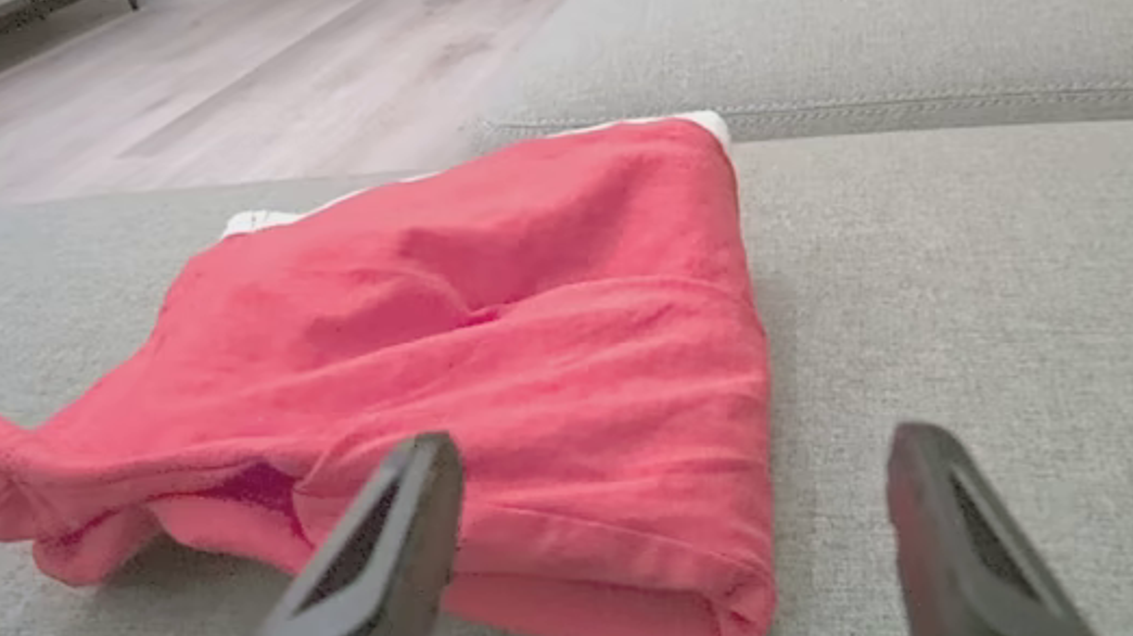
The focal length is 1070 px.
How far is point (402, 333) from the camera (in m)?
0.253
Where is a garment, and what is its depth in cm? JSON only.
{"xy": [508, 304], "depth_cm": 26.4}
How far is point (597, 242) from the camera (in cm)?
27.2
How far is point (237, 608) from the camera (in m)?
0.238
